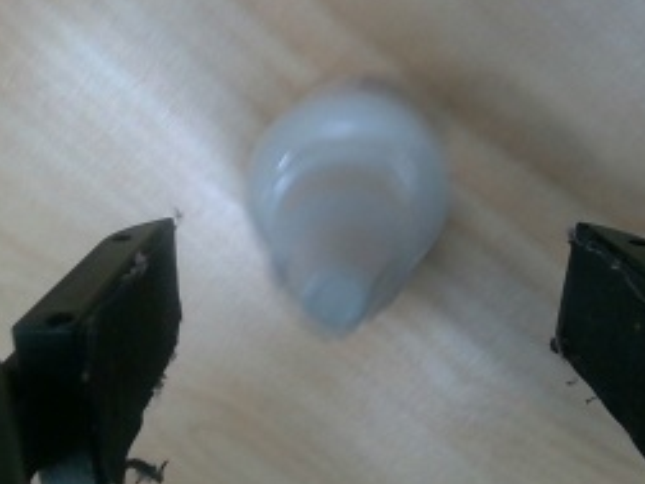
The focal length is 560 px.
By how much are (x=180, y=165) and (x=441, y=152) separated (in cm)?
6.2

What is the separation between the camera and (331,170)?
0.105m

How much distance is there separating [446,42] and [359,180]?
4.2 centimetres

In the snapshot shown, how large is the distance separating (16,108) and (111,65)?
0.089 ft

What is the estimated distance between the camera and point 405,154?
12.4 cm

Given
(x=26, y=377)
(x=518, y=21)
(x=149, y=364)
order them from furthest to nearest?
1. (x=518, y=21)
2. (x=149, y=364)
3. (x=26, y=377)

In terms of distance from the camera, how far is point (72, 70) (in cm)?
12.8

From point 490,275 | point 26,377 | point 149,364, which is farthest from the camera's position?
point 490,275

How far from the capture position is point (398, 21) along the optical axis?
12.0cm

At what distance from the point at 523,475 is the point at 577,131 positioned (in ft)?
0.314

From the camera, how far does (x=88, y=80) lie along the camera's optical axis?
12.9 centimetres

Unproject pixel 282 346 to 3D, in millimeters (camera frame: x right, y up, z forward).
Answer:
(-11, -28, 149)

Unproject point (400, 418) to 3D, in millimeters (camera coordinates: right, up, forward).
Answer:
(21, -48, 154)

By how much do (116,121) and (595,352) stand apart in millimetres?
113

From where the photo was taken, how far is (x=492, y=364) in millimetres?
147

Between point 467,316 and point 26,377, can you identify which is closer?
point 26,377

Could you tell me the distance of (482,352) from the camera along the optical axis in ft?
0.477

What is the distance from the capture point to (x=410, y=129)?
0.127 m

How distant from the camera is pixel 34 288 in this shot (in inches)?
5.86

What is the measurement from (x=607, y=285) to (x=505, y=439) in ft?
0.265

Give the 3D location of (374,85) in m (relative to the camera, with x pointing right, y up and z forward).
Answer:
(0.012, 0.035, 0.125)

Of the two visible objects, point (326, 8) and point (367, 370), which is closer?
point (326, 8)

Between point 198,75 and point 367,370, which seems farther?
point 367,370
